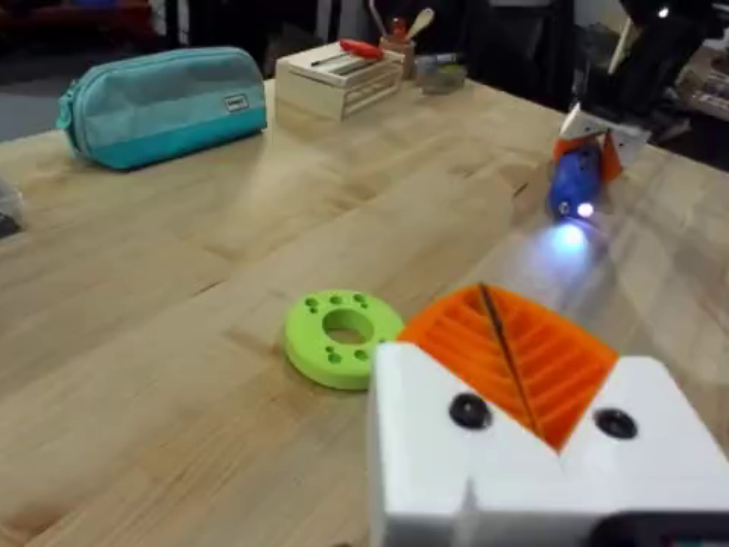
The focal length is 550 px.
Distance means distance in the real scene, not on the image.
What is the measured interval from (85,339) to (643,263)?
0.52 m

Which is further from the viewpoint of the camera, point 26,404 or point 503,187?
point 503,187

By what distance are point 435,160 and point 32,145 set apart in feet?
1.49

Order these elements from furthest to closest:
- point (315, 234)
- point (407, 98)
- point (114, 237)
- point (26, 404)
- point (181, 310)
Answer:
point (407, 98)
point (315, 234)
point (114, 237)
point (181, 310)
point (26, 404)

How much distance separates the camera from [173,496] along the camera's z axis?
0.960 feet

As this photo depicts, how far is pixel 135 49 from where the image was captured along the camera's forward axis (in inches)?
66.34

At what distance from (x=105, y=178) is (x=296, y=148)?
0.721 feet

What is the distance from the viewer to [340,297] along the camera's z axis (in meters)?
0.42

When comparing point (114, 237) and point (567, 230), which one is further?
point (567, 230)

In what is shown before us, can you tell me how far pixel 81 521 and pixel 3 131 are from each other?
0.91 m

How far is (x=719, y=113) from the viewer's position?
131.6 cm

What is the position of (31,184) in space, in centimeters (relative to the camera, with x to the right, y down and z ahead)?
(-31.1, -8.3, 50.8)

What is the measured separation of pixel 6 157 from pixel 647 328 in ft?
2.05

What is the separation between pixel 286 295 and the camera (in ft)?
1.45

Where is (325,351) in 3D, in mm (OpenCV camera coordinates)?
(-26, 53, 371)

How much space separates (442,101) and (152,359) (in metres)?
0.67

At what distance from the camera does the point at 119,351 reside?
1.200 ft

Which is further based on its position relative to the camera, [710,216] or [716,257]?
[710,216]

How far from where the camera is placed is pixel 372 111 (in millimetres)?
796

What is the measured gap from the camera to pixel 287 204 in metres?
0.55

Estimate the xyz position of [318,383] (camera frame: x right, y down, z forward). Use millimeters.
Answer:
(-31, 74, 372)

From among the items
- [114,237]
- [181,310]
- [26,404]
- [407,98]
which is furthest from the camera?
[407,98]

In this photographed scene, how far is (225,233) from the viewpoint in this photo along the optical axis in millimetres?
498
